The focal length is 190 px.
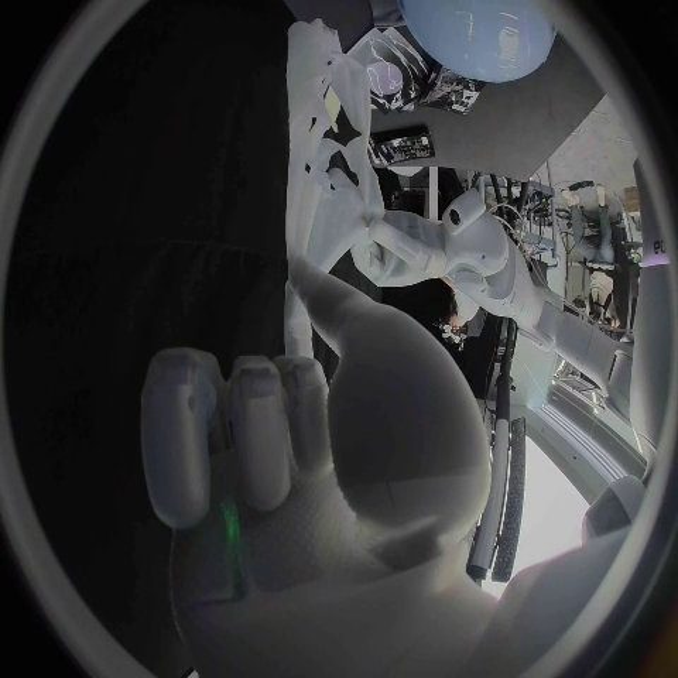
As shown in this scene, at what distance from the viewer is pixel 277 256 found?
25.29 inches

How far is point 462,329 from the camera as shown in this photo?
1.712m

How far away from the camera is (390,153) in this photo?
47.7cm

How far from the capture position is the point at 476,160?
398mm
